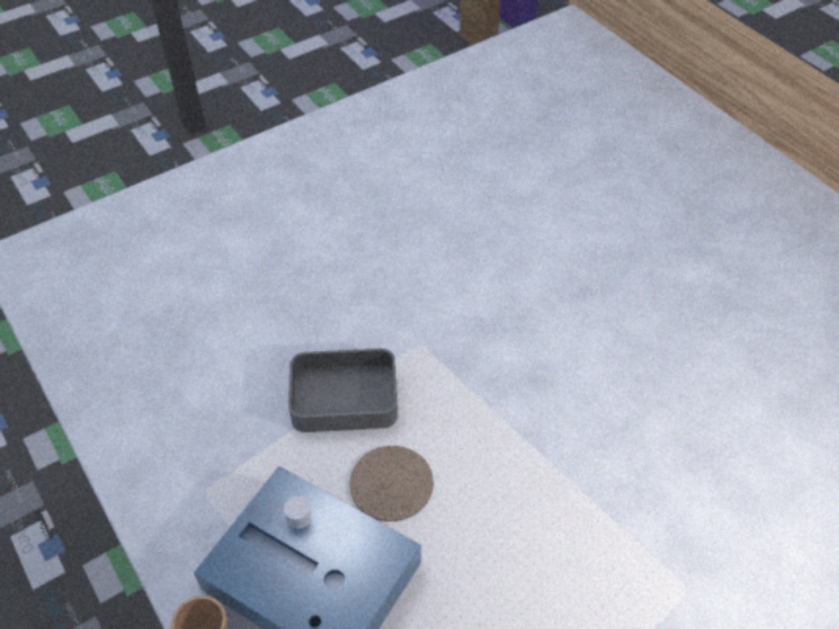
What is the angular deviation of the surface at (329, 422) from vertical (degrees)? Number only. 1
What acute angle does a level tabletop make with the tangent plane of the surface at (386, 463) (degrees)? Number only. 0
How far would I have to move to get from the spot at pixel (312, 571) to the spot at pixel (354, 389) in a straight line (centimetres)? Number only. 25.9
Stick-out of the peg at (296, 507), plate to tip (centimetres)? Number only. 2.2
